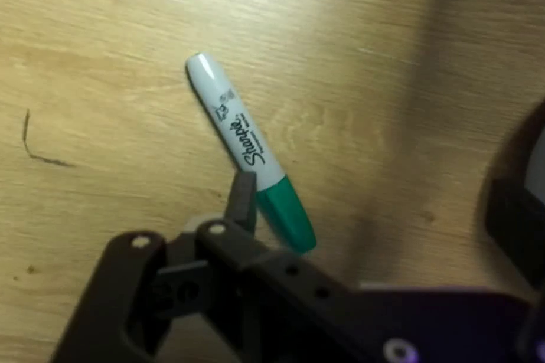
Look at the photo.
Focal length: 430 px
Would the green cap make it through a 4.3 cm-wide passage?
yep
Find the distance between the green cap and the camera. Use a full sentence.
By my estimate, the green cap is 26.8 cm from the camera.
